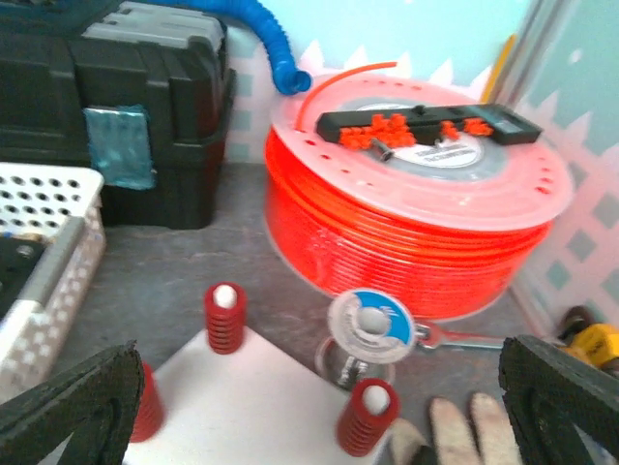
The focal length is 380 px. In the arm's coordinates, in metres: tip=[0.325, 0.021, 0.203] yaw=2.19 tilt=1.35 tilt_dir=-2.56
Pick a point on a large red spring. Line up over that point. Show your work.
Large red spring: pixel (372, 409)
Spot straight below the gripper: below the image
Offset right in the image ~ 0.055 m
Offset up in the image ~ 0.050 m
Image right, in the arm's axes = (cos(yaw), sin(yaw)) = (cos(2.19), sin(2.19)) = (-0.580, 0.814)
Image up, in the arm's axes = (-sin(yaw), cos(yaw)) = (-0.814, -0.580)
Move = offset right * image right + offset up * image up = 0.055 * (-0.580, 0.814) + 0.050 * (-0.814, -0.580) = (-0.073, 0.016) m
Target = tip + move = (0.325, 0.021) + (-0.073, 0.016) = (0.252, 0.037) m
Length of the move = sqrt((-0.073)**2 + 0.016**2) = 0.075 m
Lined up to begin with (within 0.02 m)? 0.075 >= 0.02, so no
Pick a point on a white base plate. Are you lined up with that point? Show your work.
White base plate: pixel (246, 407)
Spot straight below the gripper: below the image
Offset right in the image ~ -0.019 m
Offset up in the image ~ 0.069 m
Image right, in the arm's axes = (cos(yaw), sin(yaw)) = (cos(2.19), sin(2.19)) = (-0.580, 0.814)
Image up, in the arm's axes = (-sin(yaw), cos(yaw)) = (-0.814, -0.580)
Move = offset right * image right + offset up * image up = -0.019 * (-0.580, 0.814) + 0.069 * (-0.814, -0.580) = (-0.045, -0.055) m
Target = tip + move = (0.325, 0.021) + (-0.045, -0.055) = (0.280, -0.034) m
Length of the move = sqrt((-0.045)**2 + (-0.055)**2) = 0.071 m
Lined up (within 0.02 m)? 0.071 >= 0.02, so no
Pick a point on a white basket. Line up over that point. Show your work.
White basket: pixel (48, 201)
Spot straight below the gripper: below the image
Offset right in the image ~ -0.215 m
Offset up in the image ~ 0.212 m
Image right, in the arm's axes = (cos(yaw), sin(yaw)) = (cos(2.19), sin(2.19)) = (-0.580, 0.814)
Image up, in the arm's axes = (-sin(yaw), cos(yaw)) = (-0.814, -0.580)
Move = offset right * image right + offset up * image up = -0.215 * (-0.580, 0.814) + 0.212 * (-0.814, -0.580) = (-0.048, -0.298) m
Target = tip + move = (0.325, 0.021) + (-0.048, -0.298) = (0.277, -0.277) m
Length of the move = sqrt((-0.048)**2 + (-0.298)**2) = 0.302 m
Lined up to begin with (within 0.02 m)? 0.302 >= 0.02, so no
